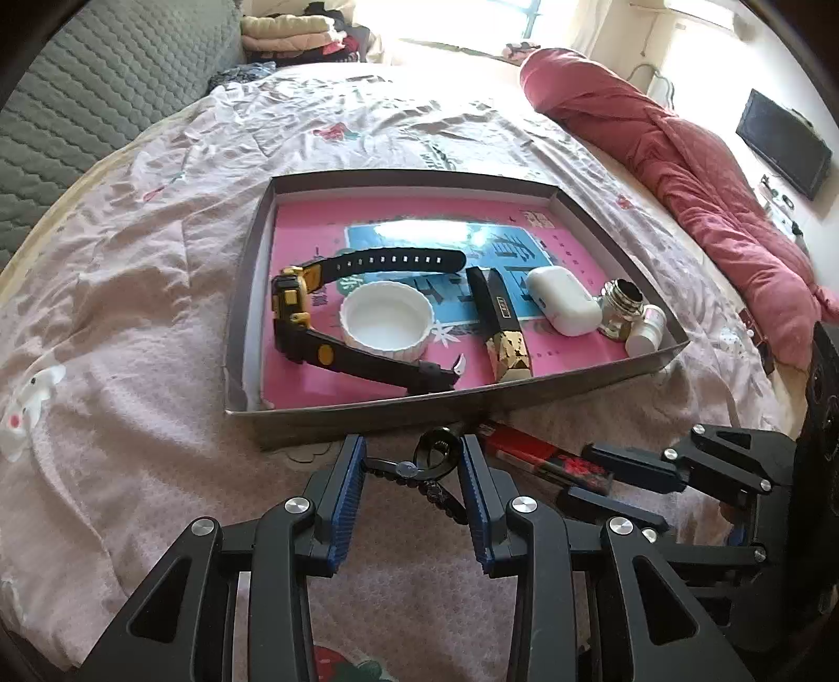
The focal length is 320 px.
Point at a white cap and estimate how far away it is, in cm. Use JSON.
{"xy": [386, 320], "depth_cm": 17.2}
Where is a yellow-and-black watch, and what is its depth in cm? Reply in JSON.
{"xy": [294, 310], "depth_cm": 13.7}
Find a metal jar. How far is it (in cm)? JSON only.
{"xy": [622, 310], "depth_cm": 19.5}
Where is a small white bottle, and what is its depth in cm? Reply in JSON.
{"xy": [647, 336], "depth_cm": 18.3}
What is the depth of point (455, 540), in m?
0.130
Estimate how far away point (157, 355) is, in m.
0.149
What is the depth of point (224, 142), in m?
0.341
